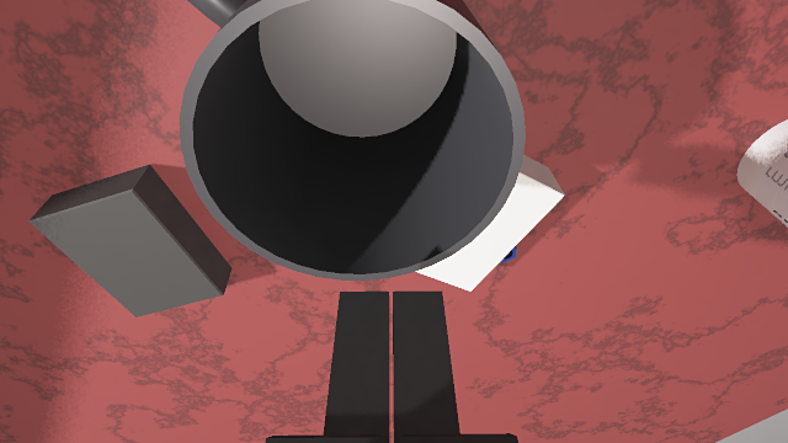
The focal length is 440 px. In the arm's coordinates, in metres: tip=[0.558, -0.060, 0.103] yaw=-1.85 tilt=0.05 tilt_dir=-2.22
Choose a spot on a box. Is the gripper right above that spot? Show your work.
Box: at (136, 241)
Spot straight below the gripper: (379, 133)
Gap right in the picture ~ -0.122 m
Gap up in the picture ~ -0.046 m
Picture right, in the arm's axes = (cos(yaw), sin(yaw)) = (cos(-1.85), sin(-1.85)) = (-0.276, -0.961)
Picture up, in the arm's axes = (-sin(yaw), cos(yaw)) = (0.961, -0.276)
Move = gap right * picture right + gap up * picture up = -0.122 * (-0.276, -0.961) + (-0.046) * (0.961, -0.276) = (-0.011, 0.130) m
New position = tip + move = (0.558, -0.060) + (-0.011, 0.130) = (0.547, 0.070) m
Length of the move = sqrt((-0.011)**2 + 0.130**2) = 0.130 m
Lined up (within 0.02 m)? 0.130 >= 0.02, so no
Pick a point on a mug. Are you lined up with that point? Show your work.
Mug: at (351, 132)
Spot straight below the gripper: (379, 133)
Gap right in the picture ~ -0.014 m
Gap up in the picture ~ 0.001 m
Picture right, in the arm's axes = (cos(yaw), sin(yaw)) = (cos(-1.85), sin(-1.85)) = (-0.276, -0.961)
Picture up, in the arm's axes = (-sin(yaw), cos(yaw)) = (0.961, -0.276)
Move = gap right * picture right + gap up * picture up = -0.014 * (-0.276, -0.961) + 0.001 * (0.961, -0.276) = (0.005, 0.013) m
New position = tip + move = (0.558, -0.060) + (0.005, 0.013) = (0.563, -0.047) m
Length of the move = sqrt(0.005**2 + 0.013**2) = 0.014 m
Lined up (within 0.02 m)? 0.014 < 0.02, so yes
